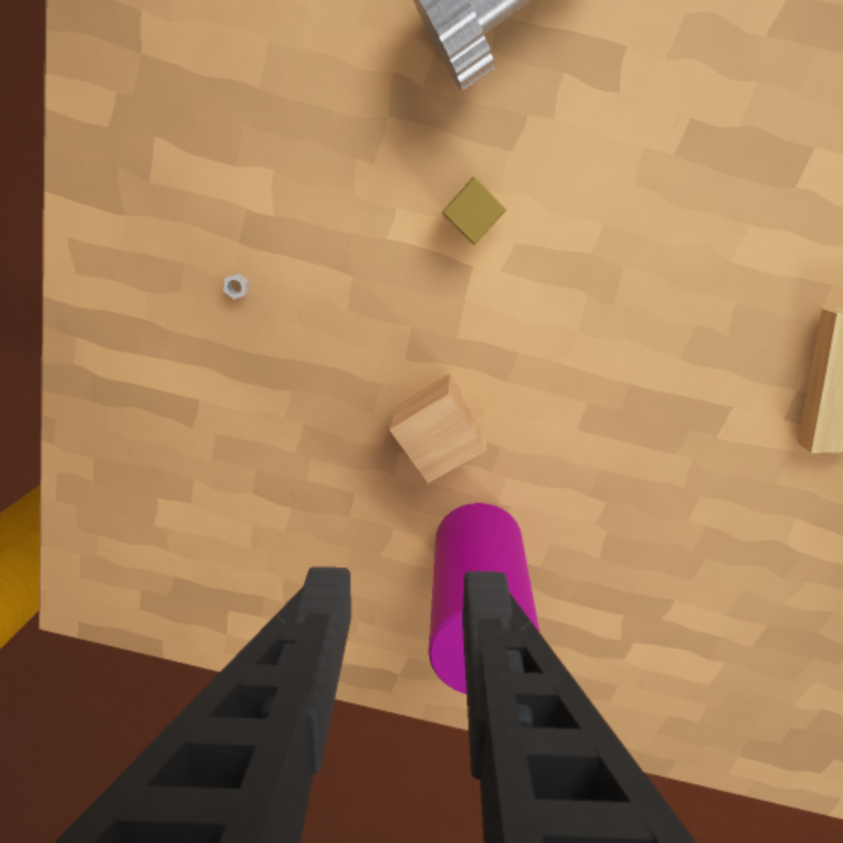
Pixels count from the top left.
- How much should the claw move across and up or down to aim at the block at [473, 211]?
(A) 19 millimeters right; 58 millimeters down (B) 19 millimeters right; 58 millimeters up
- B
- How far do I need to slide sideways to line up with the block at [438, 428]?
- 6 millimeters right
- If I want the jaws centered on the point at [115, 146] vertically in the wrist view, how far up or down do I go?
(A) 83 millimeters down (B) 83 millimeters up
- B
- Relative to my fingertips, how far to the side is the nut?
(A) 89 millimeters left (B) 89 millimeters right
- A
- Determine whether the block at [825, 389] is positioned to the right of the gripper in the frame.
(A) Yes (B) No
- A
